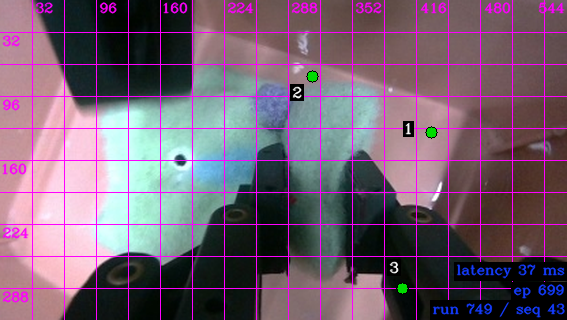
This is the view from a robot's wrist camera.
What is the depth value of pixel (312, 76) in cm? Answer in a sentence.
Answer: The depth is 14.7 cm.
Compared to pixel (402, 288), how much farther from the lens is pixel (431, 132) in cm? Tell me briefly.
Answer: 6.4 cm.
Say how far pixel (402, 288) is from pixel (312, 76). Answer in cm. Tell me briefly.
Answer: Straight line: 10.8 cm.
